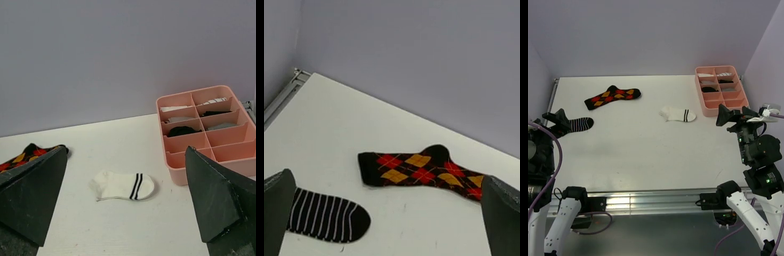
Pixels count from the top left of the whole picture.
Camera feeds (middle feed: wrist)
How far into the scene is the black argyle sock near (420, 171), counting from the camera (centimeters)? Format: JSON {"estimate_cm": 65.8}
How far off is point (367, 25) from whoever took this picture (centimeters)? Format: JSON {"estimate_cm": 69.3}
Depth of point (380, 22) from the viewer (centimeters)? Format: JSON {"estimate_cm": 68.2}
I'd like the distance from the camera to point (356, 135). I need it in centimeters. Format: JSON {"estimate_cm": 68.8}
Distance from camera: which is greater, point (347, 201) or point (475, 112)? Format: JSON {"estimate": "point (475, 112)"}
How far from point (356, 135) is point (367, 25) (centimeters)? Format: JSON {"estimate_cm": 23.1}
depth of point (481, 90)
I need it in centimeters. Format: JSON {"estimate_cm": 71.7}
